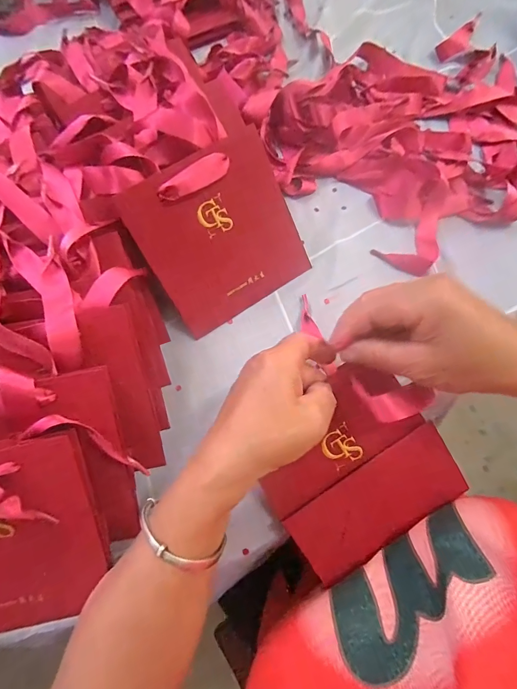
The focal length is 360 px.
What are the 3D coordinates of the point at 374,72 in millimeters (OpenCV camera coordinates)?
(151, -356, 470)

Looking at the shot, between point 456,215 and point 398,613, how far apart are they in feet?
1.213

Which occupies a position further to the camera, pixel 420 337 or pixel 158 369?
pixel 158 369

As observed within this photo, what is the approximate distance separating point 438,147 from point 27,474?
1.666 ft

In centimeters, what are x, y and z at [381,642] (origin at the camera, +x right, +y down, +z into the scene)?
(7.4, 17.9, 21.1)

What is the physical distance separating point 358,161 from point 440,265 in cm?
14.8

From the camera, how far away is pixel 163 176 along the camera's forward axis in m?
0.291

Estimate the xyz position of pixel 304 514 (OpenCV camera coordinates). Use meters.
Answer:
(0.036, 0.131, 0.273)

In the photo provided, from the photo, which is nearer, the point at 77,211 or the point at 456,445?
the point at 77,211

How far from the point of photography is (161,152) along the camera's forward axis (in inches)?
12.16

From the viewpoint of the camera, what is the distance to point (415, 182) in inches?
15.16

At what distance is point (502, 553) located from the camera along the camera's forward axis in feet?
0.701

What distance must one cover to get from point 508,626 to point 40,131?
0.523 meters

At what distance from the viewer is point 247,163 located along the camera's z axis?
1.024ft

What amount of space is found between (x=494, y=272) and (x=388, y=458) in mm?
223

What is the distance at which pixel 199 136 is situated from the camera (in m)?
0.300

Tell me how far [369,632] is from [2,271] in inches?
14.34

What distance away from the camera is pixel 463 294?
0.213m

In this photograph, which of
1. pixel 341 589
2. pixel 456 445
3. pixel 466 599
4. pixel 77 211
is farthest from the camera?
pixel 456 445

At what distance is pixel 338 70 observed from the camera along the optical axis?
1.457 feet

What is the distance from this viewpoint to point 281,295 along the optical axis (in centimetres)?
35.6

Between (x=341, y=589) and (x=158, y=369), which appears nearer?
(x=341, y=589)

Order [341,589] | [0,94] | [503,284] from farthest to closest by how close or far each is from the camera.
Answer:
[0,94], [503,284], [341,589]
